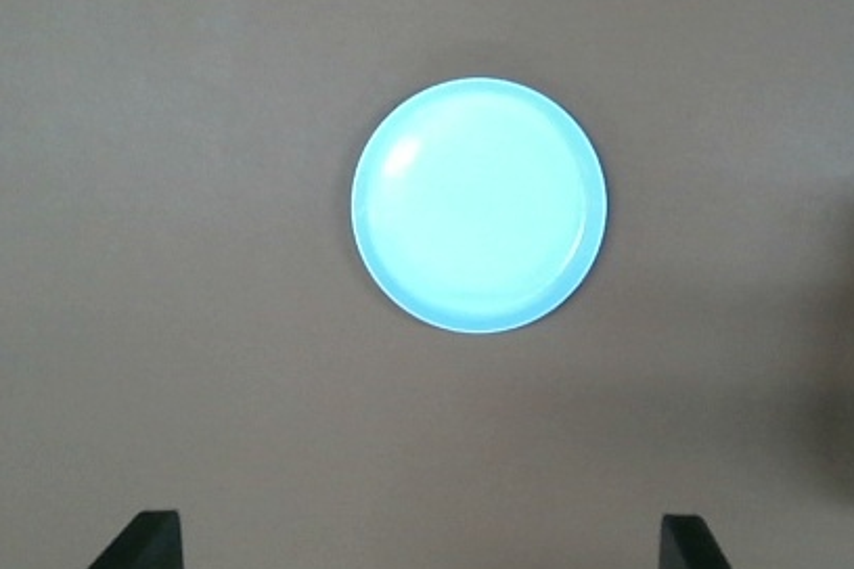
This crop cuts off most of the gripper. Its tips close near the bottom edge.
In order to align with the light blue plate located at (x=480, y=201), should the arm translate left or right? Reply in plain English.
Aligning the TCP with the light blue plate located at (x=480, y=201) requires a shift to the right.
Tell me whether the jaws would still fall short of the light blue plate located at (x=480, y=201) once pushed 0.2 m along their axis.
Yes
